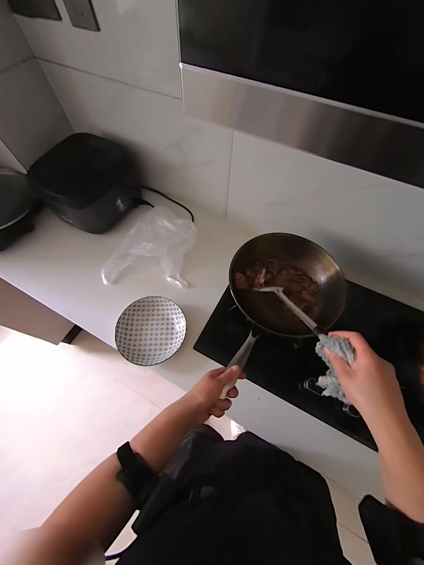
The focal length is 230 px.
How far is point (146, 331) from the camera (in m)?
0.661
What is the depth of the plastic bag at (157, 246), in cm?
80.5
